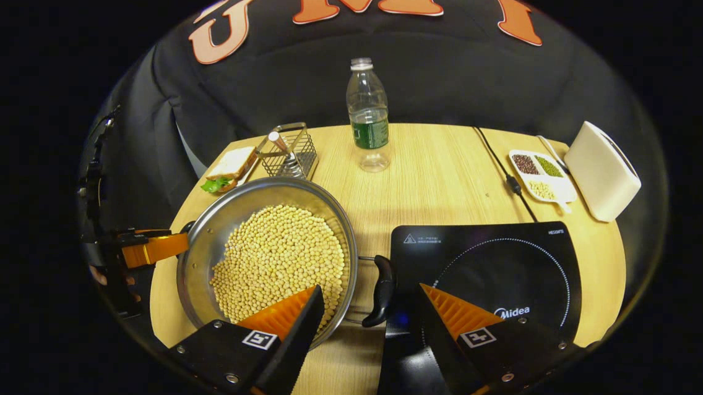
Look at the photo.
the bottle at 369,116 depth:
264 mm
distance from camera to the point at 363,301:
203 mm
dist the point at 311,280 to the bottle at 369,116:
259 mm
further back: the point at 266,232 or the point at 500,87:
The point at 500,87
range to the point at 245,197:
276 mm
